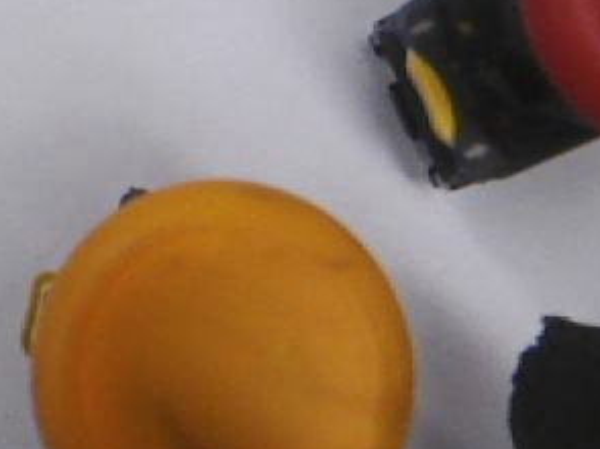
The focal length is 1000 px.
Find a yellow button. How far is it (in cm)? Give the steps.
Position in the image: (223, 345)
Opposite edges: (33, 376), (411, 376)
Apparent size = 411 - 33 = 378 px
Physical size ≈ 3.8 cm
Depth = focal length × physical size / apparent size = 1000 × 3.8 / 378 = 10.1 cm
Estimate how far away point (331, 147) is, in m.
0.174
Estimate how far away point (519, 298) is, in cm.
17.3
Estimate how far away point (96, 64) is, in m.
0.176
